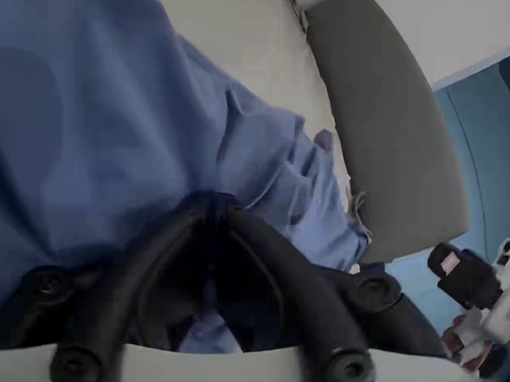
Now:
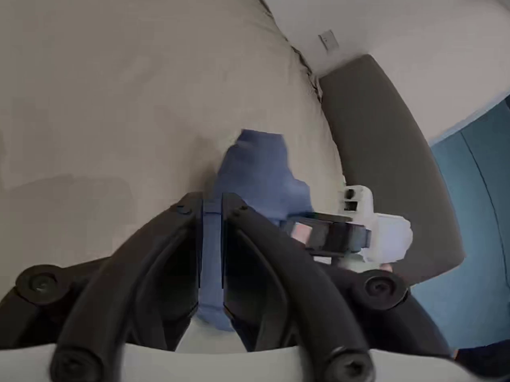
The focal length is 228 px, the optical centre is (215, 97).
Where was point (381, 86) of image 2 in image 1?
[377, 23]
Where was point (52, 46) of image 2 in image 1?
out of view
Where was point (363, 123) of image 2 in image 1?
[355, 61]
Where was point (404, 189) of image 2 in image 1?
[405, 141]
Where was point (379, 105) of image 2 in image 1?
[374, 42]
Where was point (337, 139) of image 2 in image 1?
[325, 78]
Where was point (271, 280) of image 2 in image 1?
on the gripper
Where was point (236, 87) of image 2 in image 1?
out of view
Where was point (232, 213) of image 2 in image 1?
on the gripper
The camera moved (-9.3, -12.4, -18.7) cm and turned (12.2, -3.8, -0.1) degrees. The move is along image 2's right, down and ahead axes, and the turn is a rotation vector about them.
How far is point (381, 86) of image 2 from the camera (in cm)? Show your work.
Match in image 1: (377, 23)
Lens distortion: too large to triangulate
Depth by eye ≈ 121.2 cm
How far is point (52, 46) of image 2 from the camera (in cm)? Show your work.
Match in image 1: out of view, so can't triangulate
Depth by eye ≈ 15.6 cm
